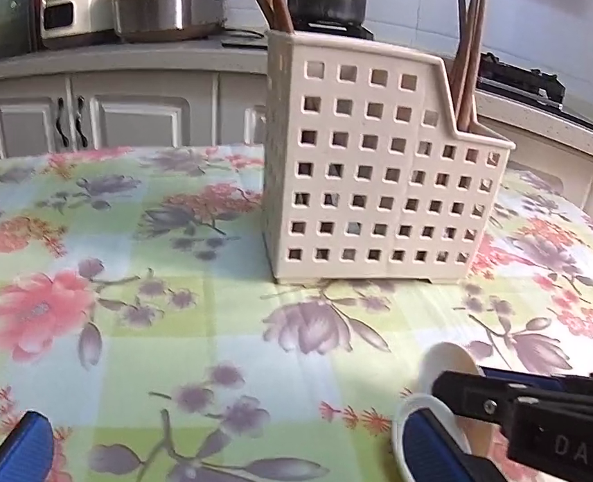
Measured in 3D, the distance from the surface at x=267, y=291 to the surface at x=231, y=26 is 125.3 cm.
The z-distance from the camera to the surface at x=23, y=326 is 20.3 cm.
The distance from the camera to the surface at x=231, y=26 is 126.0 cm.
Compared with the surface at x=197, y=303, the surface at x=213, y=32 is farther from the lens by 86.8 cm.
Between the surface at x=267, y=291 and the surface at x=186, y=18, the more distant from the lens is the surface at x=186, y=18.
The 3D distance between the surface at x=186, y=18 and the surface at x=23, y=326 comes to 100.6 cm.
